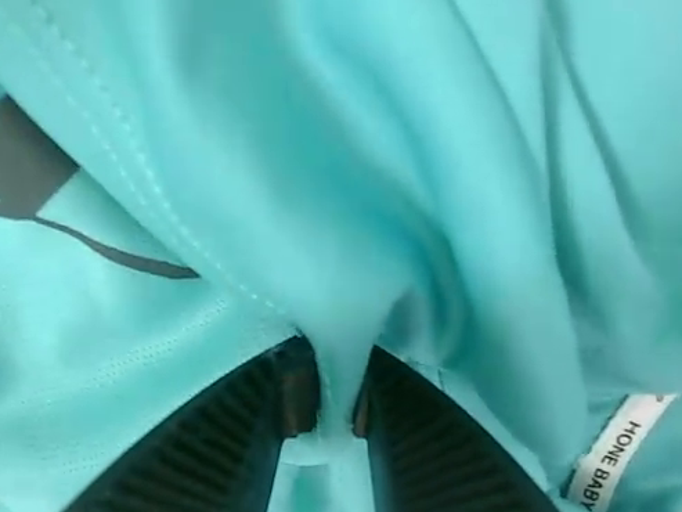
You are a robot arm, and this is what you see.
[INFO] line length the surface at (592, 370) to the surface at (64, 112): 117 millimetres
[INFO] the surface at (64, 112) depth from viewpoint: 118 millimetres
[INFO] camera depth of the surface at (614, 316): 122 millimetres
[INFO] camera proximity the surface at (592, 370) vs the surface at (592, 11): the surface at (592, 11)
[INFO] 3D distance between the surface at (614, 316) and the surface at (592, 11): 57 millimetres
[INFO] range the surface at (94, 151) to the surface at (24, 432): 72 millimetres
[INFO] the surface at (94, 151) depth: 121 millimetres
